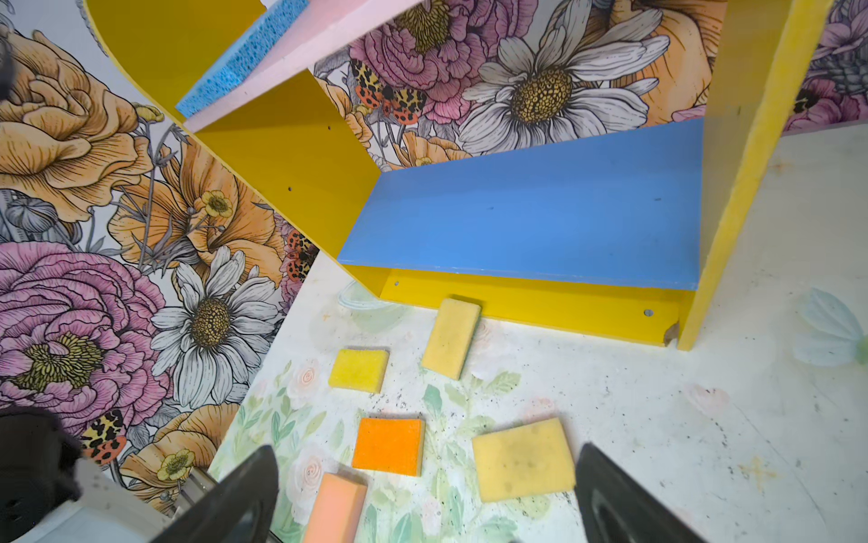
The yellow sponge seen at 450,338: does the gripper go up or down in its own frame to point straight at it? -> Move the gripper down.
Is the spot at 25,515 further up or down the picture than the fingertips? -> In the picture, the spot at 25,515 appears further down.
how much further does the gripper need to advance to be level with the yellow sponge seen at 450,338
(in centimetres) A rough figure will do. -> I'd say 34 centimetres.
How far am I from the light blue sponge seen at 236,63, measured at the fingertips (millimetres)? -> roughly 323 millimetres
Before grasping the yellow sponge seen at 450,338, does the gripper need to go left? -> no
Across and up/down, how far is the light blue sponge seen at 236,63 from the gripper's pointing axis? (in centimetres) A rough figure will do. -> It's 16 centimetres left and 13 centimetres up.
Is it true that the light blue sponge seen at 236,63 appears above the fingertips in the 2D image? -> Yes.
